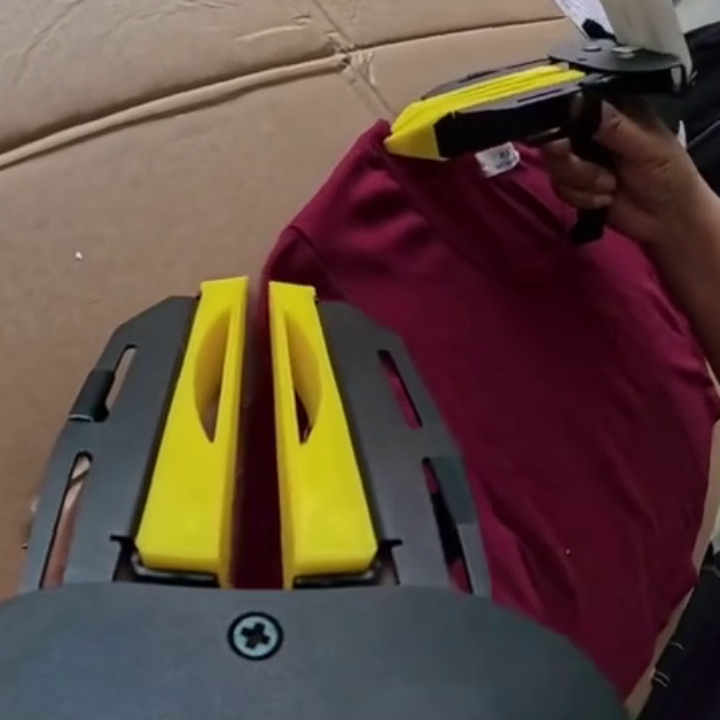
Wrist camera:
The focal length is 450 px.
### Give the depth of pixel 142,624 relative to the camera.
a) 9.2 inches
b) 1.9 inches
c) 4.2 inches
b)

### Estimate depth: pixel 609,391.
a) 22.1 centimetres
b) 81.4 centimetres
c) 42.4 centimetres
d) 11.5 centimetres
c)

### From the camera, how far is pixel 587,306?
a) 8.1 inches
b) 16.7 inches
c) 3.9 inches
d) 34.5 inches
b)

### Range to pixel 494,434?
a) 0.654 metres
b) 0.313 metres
b)

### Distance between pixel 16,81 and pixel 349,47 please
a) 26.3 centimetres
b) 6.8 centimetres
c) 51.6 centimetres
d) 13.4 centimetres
a)

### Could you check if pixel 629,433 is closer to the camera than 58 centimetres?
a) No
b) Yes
b)

